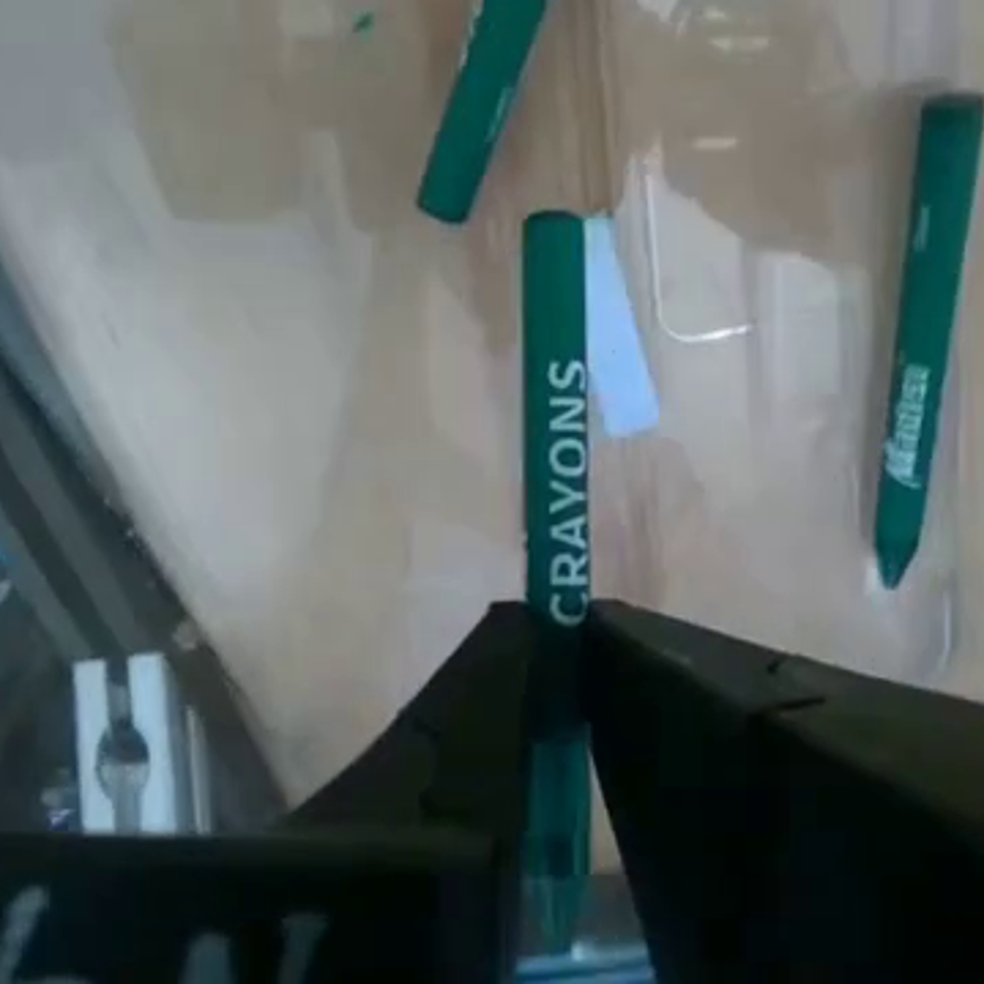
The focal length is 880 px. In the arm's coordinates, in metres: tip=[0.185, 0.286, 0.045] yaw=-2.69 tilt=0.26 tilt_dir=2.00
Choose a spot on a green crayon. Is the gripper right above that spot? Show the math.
Green crayon: pixel (553, 411)
Where the gripper would land: (574, 638)
Offset right in the picture ≈ -0.003 m
Offset up in the picture ≈ 0.028 m
Picture right, in the arm's axes = (cos(yaw), sin(yaw)) = (cos(-2.69), sin(-2.69)) = (-0.900, -0.436)
Picture up, in the arm's axes = (-sin(yaw), cos(yaw)) = (0.436, -0.900)
Move = offset right × picture right + offset up × picture up = -0.003 × (-0.900, -0.436) + 0.028 × (0.436, -0.900) = (0.015, -0.024) m
New position = tip + move = (0.185, 0.286) + (0.015, -0.024) = (0.200, 0.262) m
Length of the move = √(0.015² + (-0.024)²) = 0.028 m
Lined up (within 0.02 m)? 0.028 ≥ 0.02, so no
